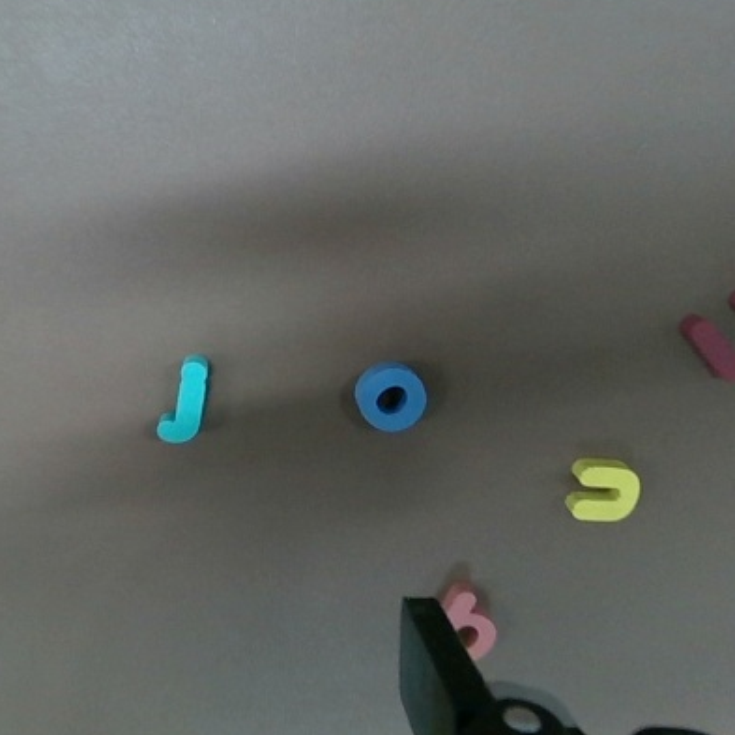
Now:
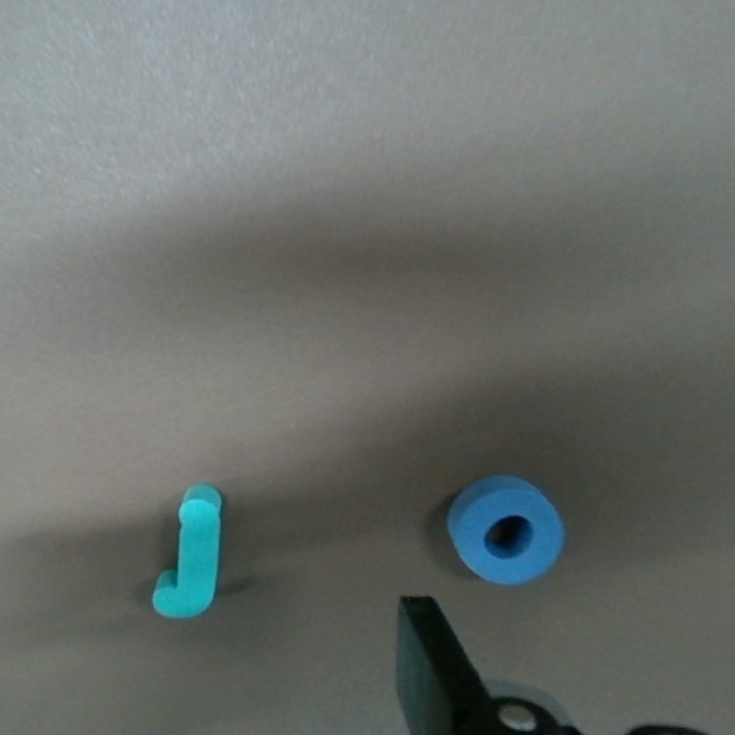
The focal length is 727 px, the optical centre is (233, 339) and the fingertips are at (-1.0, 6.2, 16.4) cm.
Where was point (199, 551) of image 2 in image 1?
[191, 398]
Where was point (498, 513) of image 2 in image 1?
[386, 384]
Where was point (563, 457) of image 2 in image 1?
[430, 351]
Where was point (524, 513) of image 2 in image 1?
[402, 385]
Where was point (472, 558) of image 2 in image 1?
[369, 414]
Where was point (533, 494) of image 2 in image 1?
[409, 373]
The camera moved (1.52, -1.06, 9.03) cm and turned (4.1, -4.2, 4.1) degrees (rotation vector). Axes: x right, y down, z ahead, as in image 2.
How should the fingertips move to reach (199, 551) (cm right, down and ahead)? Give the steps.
Match in image 1: (191, 398)
Lens distortion: small
Corrected for the turn = (191, 398) rotated by (-4.1, 4.2, -4.1) degrees = (250, 452)
Parallax in y = 452 - 551 = -99 px
Pixels from centre = 452 - 339 = 113 px
Depth = (focal length * move down - pixels from centre * move ahead) / parallax = (727 * (-1.06) - 113 * 9.03) / (-99) = (-770.62 - 1020.39) / (-99) = -1791.01 / (-99) = 18.1 cm
Right of the camera = (x - centre x) * depth / focal length = (199 - 233) * 18.1 / 727 = -0.8 cm
Down from the camera = (y - centre y) * depth / focal length = (551 - 339) * 18.1 / 727 = 5.3 cm
Offset = (right, down, depth) - fingertips = (-0.8, 5.3, 18.1) - (-1.0, 6.2, 16.4) = (0.2, -0.9, 1.7) cm
Between the fingers? no
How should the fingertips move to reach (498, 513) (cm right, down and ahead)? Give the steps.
Match in image 1: (386, 384)
Lens distortion: small
Corrected for the turn = (386, 384) rotated by (-4.1, 4.2, -4.1) degrees = (449, 425)
Parallax in y = 425 - 513 = -88 px
Pixels from centre = 425 - 339 = 86 px
Depth = (focal length * move down - pixels from centre * move ahead) / parallax = (727 * (-1.06) - 86 * 9.03) / (-88) = (-770.62 - 776.58) / (-88) = -1547.2 / (-88) = 17.6 cm
Right of the camera = (x - centre x) * depth / focal length = (498 - 233) * 17.6 / 727 = 6.4 cm
Down from the camera = (y - centre y) * depth / focal length = (513 - 339) * 17.6 / 727 = 4.2 cm
Offset = (right, down, depth) - fingertips = (6.4, 4.2, 17.6) - (-1.0, 6.2, 16.4) = (7.4, -2.0, 1.2) cm
Between the fingers? no
